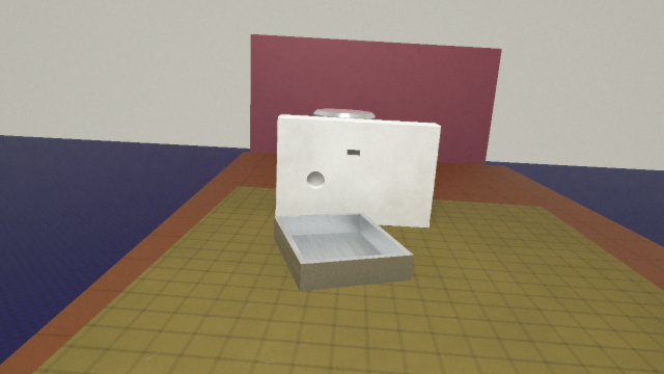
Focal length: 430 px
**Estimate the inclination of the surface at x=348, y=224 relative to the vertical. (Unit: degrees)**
0°.

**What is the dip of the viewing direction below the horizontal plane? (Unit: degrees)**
14°.

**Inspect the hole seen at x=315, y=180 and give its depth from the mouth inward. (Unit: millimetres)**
11 mm.

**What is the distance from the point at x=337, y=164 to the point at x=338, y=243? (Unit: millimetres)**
88 mm.

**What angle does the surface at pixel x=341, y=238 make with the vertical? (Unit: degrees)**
89°.

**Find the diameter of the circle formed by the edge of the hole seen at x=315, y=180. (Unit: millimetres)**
19 mm.

